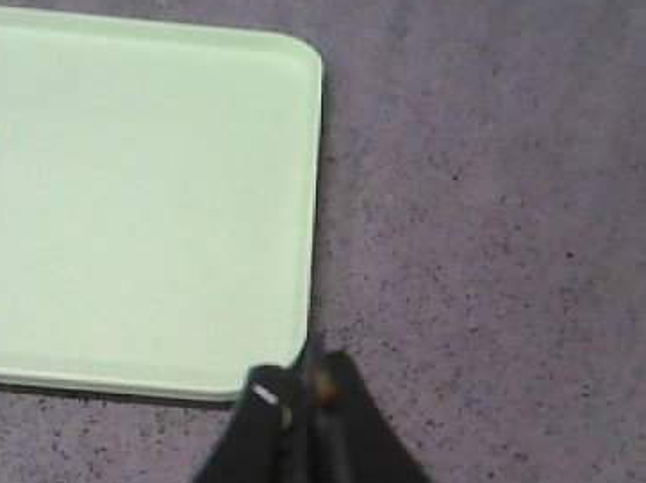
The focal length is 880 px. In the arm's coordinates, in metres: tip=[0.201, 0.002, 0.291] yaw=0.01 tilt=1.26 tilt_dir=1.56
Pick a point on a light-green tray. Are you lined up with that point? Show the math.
Light-green tray: at (4, 195)
Spot straight below the gripper: below the image
Gap right in the image: about -0.131 m
Gap up in the image: about 0.252 m
Image right, in the arm's axes = (cos(yaw), sin(yaw)) = (cos(0.01), sin(0.01)) = (1.000, 0.010)
Image up, in the arm's axes = (-sin(yaw), cos(yaw)) = (-0.010, 1.000)
Move = gap right * image right + gap up * image up = -0.131 * (1.000, 0.010) + 0.252 * (-0.010, 1.000) = (-0.134, 0.251) m
New position = tip + move = (0.201, 0.002) + (-0.134, 0.251) = (0.067, 0.253) m
Distance to move = sqrt((-0.134)^2 + 0.251^2) = 0.285 m
Lined up (within 0.02 m)? 0.285 >= 0.02, so no
